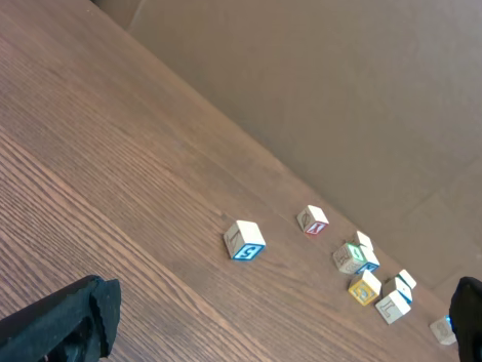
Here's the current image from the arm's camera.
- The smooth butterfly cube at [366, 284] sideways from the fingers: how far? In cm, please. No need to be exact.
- To line the gripper up with the smooth butterfly cube at [366, 284], it needs to move 12 centimetres to the right.
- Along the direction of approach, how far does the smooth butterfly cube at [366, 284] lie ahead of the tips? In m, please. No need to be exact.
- The along-axis distance from the fingertips to the smooth butterfly cube at [366, 284] works out to 0.27 metres.
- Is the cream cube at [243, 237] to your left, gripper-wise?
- Yep.
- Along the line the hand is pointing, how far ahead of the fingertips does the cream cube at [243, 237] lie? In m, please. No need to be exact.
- Ignoring sideways offset, the cream cube at [243, 237] is ahead of the fingertips along the tool axis by 0.21 metres.
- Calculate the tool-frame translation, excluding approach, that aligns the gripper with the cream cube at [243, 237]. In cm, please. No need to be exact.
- In the gripper's frame, pointing the fingers straight at the cream cube at [243, 237] calls for a shift of 3 centimetres to the left and 14 centimetres down.
